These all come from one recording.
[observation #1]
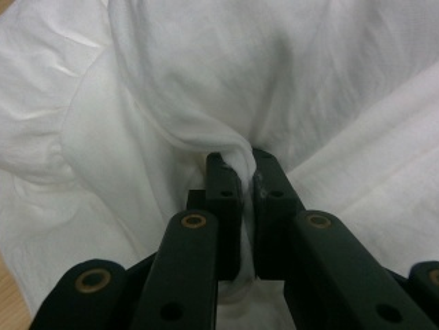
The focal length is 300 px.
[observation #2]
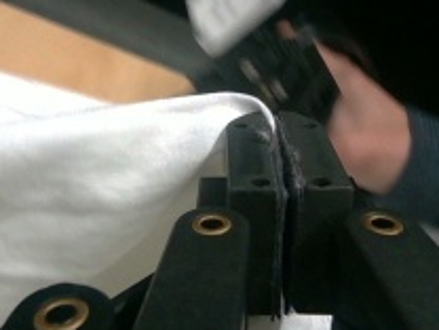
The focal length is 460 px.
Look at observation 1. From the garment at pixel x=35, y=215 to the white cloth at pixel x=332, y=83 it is 132 millimetres.
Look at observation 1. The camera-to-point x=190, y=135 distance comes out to 110 millimetres.
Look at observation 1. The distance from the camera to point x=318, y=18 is 118 millimetres.
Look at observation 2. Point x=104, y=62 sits 373 millimetres from the camera.
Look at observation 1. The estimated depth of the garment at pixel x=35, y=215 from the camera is 121 millimetres.
